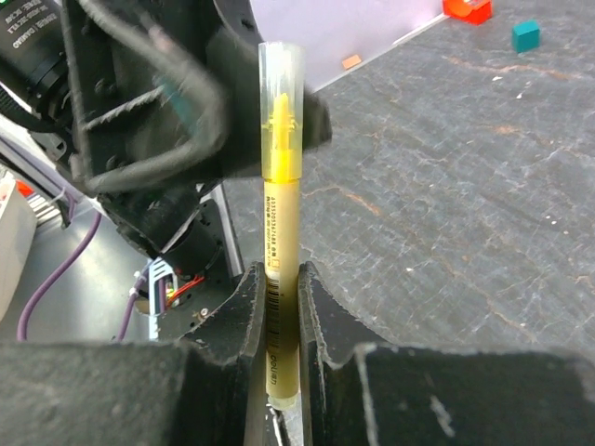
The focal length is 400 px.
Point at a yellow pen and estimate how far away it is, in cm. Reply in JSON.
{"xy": [281, 56], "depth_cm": 11.0}
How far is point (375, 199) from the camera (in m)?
0.455
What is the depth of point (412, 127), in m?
0.502
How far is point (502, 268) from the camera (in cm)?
34.8
